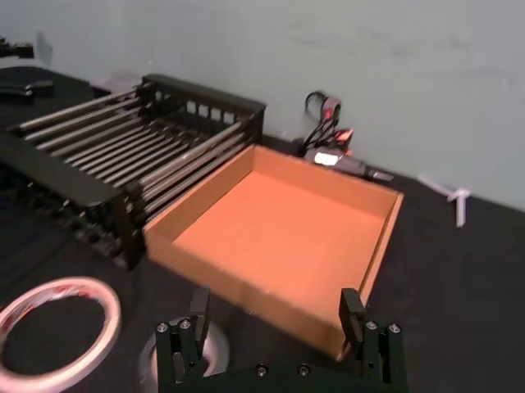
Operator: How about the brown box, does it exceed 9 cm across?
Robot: yes
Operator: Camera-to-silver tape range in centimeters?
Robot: around 23.9 cm
